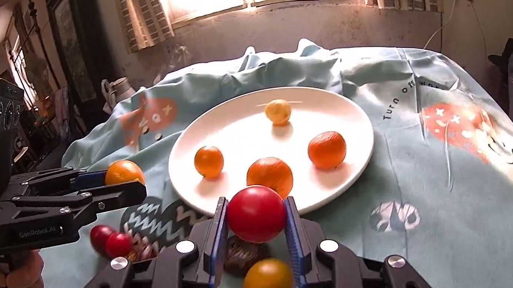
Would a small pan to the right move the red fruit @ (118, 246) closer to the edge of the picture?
Yes
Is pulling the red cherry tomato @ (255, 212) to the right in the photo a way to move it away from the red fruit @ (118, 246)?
Yes
